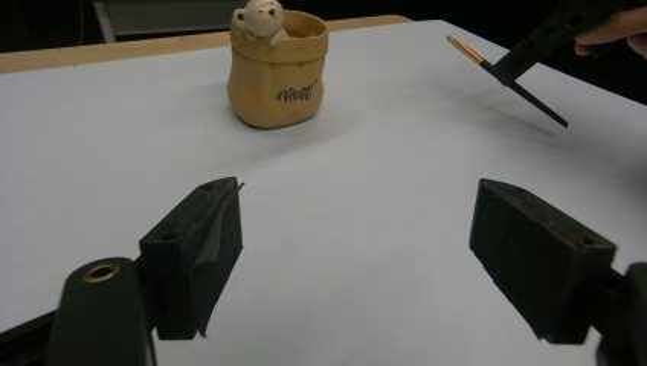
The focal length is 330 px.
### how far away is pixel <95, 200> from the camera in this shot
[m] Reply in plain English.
Close to 0.206m.

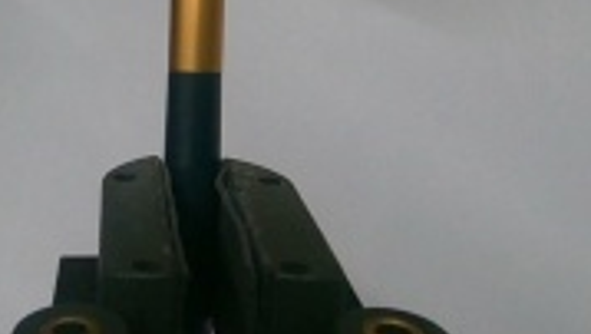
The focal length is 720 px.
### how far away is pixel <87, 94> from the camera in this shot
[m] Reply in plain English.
Close to 0.231m.

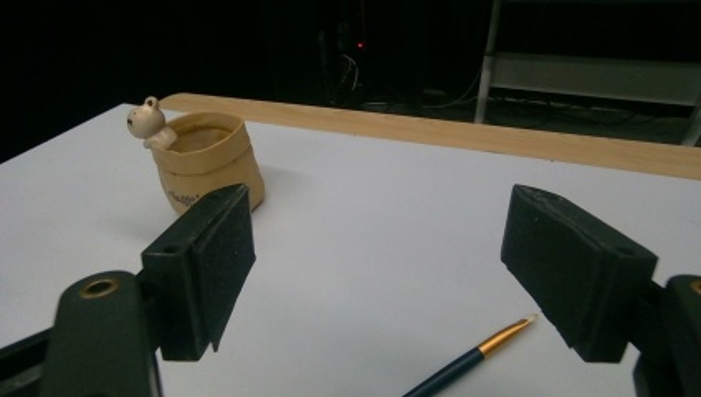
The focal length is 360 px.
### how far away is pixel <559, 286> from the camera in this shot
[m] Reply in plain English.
Close to 0.079m.

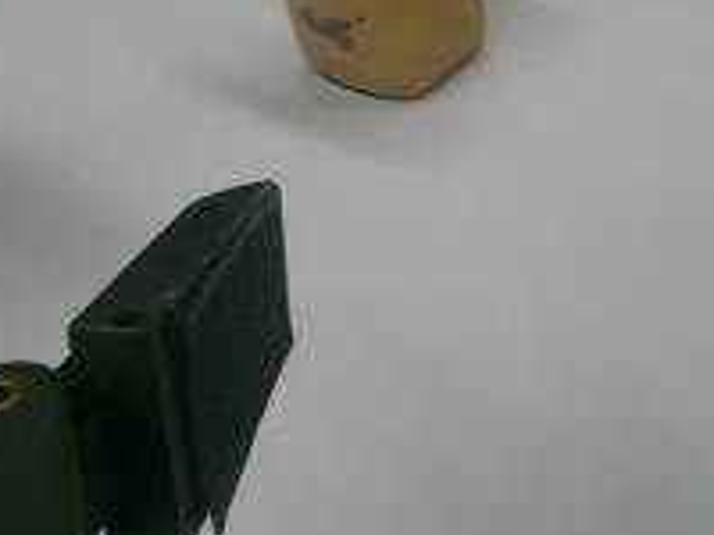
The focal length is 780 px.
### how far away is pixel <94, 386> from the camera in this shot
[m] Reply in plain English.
Close to 0.074m.

